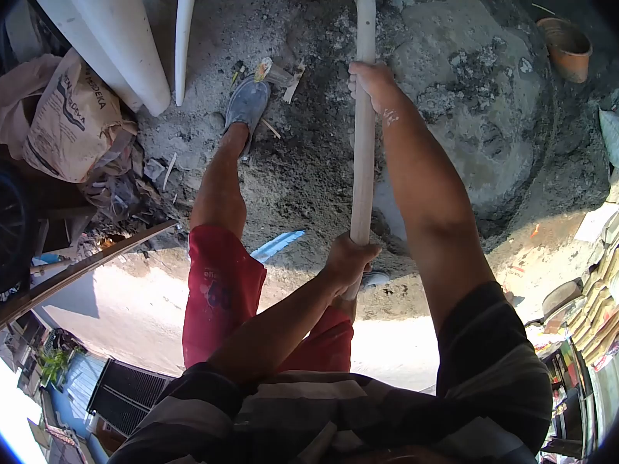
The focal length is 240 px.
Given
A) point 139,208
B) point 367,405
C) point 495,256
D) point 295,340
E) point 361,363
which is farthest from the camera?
point 361,363

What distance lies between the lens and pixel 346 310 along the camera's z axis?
0.920 meters

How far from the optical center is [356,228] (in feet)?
1.346

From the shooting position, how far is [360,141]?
0.395 metres

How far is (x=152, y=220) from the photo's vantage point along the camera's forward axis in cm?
106.4

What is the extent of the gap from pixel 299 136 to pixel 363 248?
1.604ft

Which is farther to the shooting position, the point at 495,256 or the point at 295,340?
the point at 495,256

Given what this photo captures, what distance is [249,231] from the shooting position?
42.04 inches

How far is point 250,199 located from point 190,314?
57.9 centimetres

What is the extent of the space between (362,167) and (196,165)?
57.1 centimetres

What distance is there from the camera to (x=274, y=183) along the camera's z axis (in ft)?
2.771

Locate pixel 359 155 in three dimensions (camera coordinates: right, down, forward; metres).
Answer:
(0.089, -0.134, 0.398)

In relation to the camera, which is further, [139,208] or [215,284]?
[139,208]

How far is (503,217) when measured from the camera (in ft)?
2.457

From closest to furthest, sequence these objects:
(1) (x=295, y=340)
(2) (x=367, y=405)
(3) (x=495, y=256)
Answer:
(2) (x=367, y=405)
(1) (x=295, y=340)
(3) (x=495, y=256)

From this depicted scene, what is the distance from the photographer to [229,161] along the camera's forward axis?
1.724 feet

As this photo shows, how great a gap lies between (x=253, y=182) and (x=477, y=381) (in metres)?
0.817

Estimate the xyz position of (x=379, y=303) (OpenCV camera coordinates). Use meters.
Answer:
(0.436, 0.444, 1.393)

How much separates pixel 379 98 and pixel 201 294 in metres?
0.455

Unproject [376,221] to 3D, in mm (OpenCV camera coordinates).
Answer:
(232, -37, 810)

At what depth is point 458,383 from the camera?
15.7 centimetres

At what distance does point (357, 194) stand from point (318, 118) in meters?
0.438
